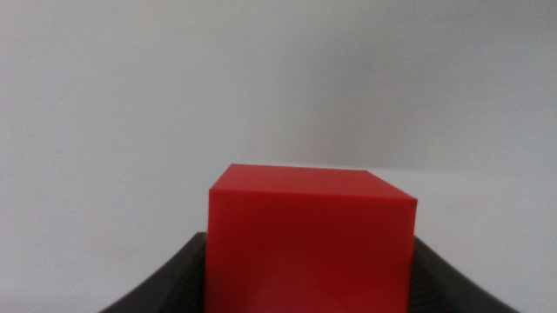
**Question:** I wonder if the red cube @ (309, 240) is further away from the camera than pixel (118, 154).
**Answer:** no

**Question:** Guess how far pixel (146, 249) is from the lens. Report lengths in cm. Tell me briefly.
**Answer:** It's roughly 19.4 cm from the lens.

**Question:** Would you say pixel (36, 193) or pixel (229, 301) is farther from the camera? Tell me briefly.
**Answer:** That's pixel (36, 193).

